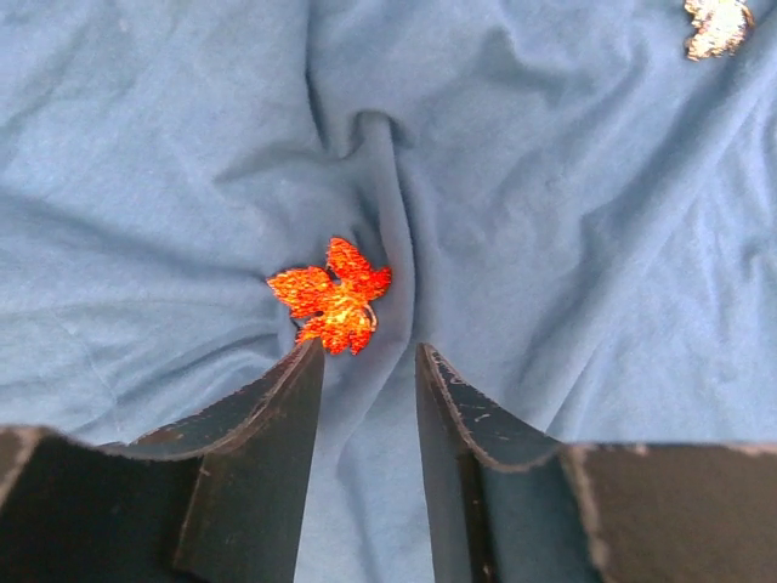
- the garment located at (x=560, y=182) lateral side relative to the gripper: right
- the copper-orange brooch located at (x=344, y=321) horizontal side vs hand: left
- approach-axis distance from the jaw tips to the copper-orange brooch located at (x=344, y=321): 28 millimeters
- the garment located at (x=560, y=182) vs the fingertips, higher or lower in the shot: higher
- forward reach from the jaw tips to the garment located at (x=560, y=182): 73 millimeters
